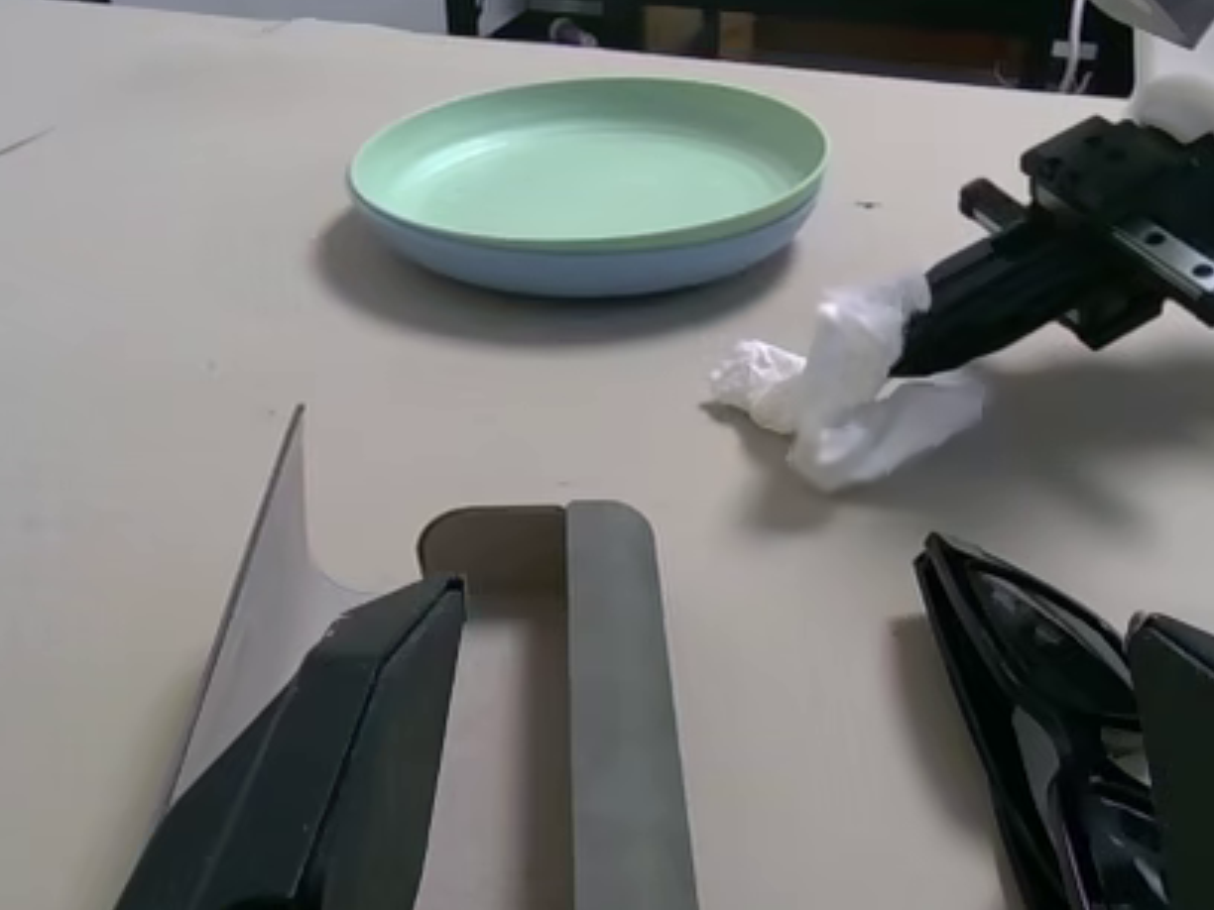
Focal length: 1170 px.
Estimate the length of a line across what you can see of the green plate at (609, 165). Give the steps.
Real size: about 19.0 cm
Edge pixels: (352, 165), (822, 165)
Size in the image = 822 - 352 = 470 px
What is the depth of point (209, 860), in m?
0.08
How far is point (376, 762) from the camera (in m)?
0.10
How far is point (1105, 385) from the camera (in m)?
0.40
